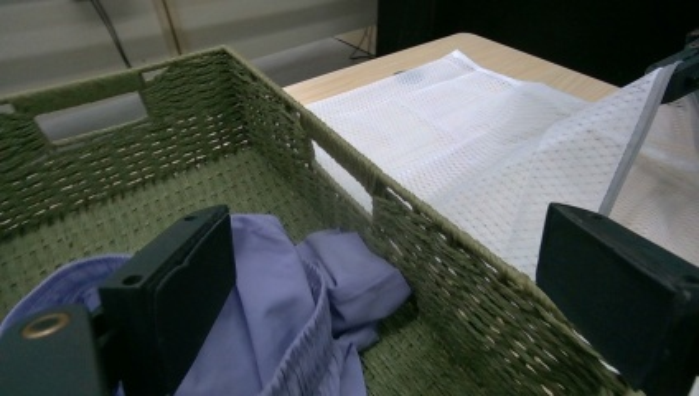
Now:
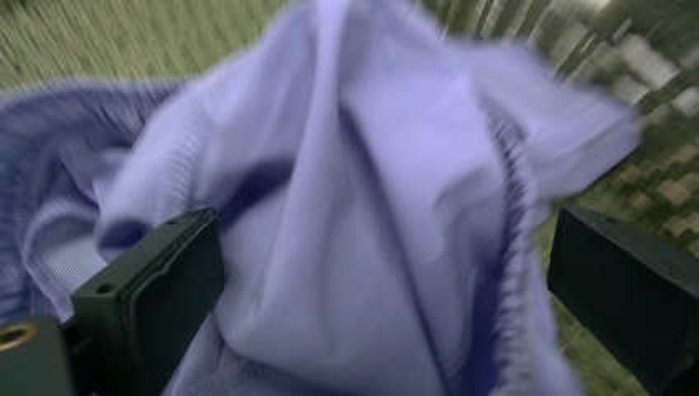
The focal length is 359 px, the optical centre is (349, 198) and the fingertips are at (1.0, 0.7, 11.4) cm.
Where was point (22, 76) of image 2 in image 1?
[72, 251]
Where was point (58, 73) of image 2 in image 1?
[94, 249]
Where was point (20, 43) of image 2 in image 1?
[77, 233]
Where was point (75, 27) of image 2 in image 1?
[112, 224]
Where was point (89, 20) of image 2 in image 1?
[122, 220]
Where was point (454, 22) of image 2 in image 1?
[330, 218]
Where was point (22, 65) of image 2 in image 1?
[74, 245]
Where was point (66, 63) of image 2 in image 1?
[101, 243]
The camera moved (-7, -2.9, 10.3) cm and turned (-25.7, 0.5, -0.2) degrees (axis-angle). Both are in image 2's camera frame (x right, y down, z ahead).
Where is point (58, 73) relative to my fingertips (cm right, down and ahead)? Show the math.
Match in image 1: (94, 249)
Lens distortion: small, but there's too little parallax to triangulate reliably
Depth ≈ 19.8 cm
Right of the camera ≈ -16.3 cm
Down from the camera ≈ -7.0 cm
Offset = (right, down, depth) - fingertips = (-16.3, -7.0, 19.8) - (1.0, 0.7, 11.4) = (-17.3, -7.7, 8.4) cm
Is that point where the fingertips would close? no
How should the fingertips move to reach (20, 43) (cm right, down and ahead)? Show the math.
Match in image 1: (77, 233)
Lens distortion: small, but there's too little parallax to triangulate reliably
Depth ≈ 20.3 cm
Right of the camera ≈ -18.8 cm
Down from the camera ≈ -8.8 cm
Offset = (right, down, depth) - fingertips = (-18.8, -8.8, 20.3) - (1.0, 0.7, 11.4) = (-19.8, -9.5, 8.9) cm
Is that point where the fingertips would close? no
